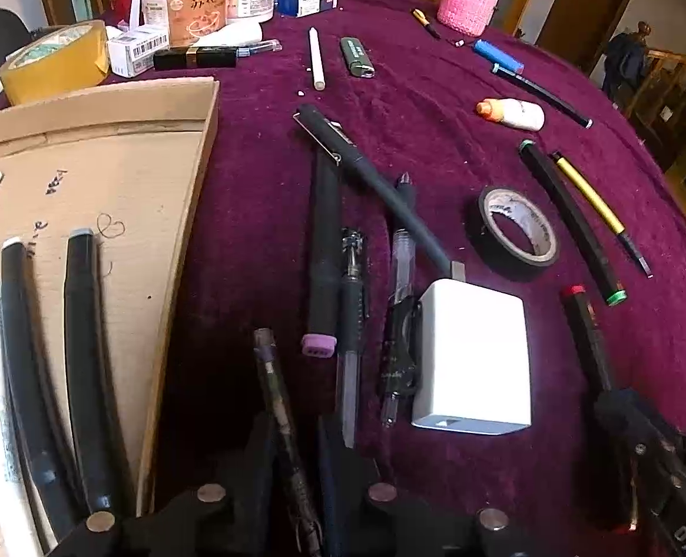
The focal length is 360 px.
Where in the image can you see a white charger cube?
(473, 358)

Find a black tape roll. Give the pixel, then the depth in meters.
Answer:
(520, 229), 0.216 meters

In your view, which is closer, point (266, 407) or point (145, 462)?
point (145, 462)

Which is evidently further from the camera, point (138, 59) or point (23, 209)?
point (138, 59)

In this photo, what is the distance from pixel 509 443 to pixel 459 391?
0.169ft

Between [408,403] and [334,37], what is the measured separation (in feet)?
1.193

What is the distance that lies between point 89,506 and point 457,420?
0.134 metres

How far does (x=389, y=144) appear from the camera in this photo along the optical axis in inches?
9.17

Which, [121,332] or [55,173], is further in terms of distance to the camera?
[55,173]

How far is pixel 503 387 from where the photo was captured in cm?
12.8

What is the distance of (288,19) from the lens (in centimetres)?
35.0

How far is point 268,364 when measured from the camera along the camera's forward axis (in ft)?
0.438

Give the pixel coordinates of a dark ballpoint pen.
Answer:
(282, 420)

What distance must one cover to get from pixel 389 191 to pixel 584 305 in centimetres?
13.4

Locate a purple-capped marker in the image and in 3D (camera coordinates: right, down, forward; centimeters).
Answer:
(324, 261), at (-0.8, -0.7, 15.6)

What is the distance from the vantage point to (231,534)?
0.059m

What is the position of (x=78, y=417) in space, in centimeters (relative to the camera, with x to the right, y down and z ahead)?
(-9.0, 4.6, 9.3)

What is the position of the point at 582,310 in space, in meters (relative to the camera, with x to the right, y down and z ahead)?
(0.144, 0.014, 0.181)

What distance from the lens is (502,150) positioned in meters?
0.266

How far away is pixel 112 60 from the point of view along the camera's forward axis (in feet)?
0.764

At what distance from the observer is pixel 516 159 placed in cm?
26.6

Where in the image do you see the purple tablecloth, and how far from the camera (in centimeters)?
(249, 126), 21.8 centimeters

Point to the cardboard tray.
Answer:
[191,179]
